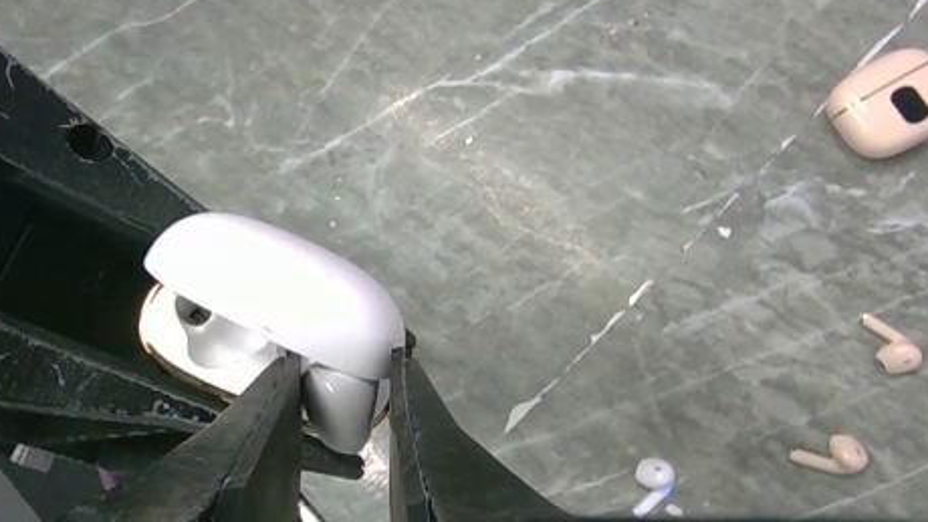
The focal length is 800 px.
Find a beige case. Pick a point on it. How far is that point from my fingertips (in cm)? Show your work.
Where the fingertips would meet: at (343, 374), depth ≈ 14.9 cm
Beige case: at (892, 103), depth ≈ 37.3 cm
Forward = object depth - fingertip depth = 37.3 - 14.9 = 22.4 cm
Right of the fingertips ≈ 25.3 cm
Down from the fingertips ≈ -10.0 cm
Total distance = √(forward² + right² + down²) = √(22.4² + 25.3² + (-10.0)²) = 35.2 cm
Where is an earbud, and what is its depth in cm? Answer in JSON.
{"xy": [902, 355], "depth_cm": 36.8}
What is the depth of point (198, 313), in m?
0.162
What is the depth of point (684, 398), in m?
0.395
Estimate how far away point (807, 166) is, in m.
0.400
